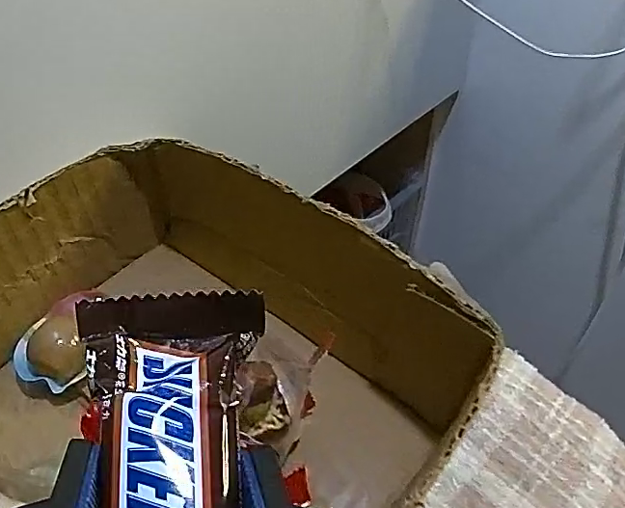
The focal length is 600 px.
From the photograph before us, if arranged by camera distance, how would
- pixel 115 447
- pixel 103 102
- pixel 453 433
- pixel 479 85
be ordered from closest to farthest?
pixel 115 447, pixel 453 433, pixel 103 102, pixel 479 85

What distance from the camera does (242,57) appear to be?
14.05 inches

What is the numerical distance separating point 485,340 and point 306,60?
0.292m

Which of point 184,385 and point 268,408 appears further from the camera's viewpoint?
point 268,408

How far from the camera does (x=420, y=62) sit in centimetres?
53.7

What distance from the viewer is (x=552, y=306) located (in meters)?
0.699

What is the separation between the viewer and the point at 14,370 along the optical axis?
217mm

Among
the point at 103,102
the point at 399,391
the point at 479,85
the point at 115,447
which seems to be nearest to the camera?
the point at 115,447

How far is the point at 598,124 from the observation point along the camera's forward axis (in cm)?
54.5

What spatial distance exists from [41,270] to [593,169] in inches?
21.49

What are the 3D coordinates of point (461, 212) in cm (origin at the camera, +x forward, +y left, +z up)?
(73.8, -19.0, 5.4)

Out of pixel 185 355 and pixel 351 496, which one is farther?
pixel 351 496

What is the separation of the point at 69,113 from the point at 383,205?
0.433 metres

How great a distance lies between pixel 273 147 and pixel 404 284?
26.2cm

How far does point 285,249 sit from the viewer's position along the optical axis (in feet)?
0.734

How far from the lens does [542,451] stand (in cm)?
20.7

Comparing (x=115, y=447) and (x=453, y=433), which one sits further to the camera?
(x=453, y=433)

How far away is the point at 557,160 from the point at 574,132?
0.042m

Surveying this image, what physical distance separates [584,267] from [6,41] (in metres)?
0.616

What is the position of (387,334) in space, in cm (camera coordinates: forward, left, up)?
(20.6, -2.7, -2.7)

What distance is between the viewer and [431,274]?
0.177 metres

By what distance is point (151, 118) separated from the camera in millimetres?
323

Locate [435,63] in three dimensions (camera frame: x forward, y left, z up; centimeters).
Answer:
(56.3, -12.8, 18.7)
